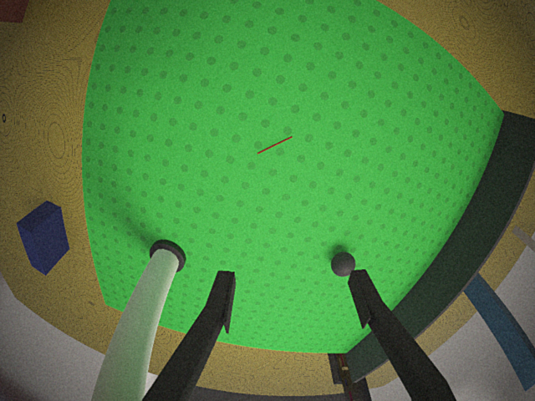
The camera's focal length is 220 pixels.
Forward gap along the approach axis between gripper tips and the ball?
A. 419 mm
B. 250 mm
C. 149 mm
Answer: B
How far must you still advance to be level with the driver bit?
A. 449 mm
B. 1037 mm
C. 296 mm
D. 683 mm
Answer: C
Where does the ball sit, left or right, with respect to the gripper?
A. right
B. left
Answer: A
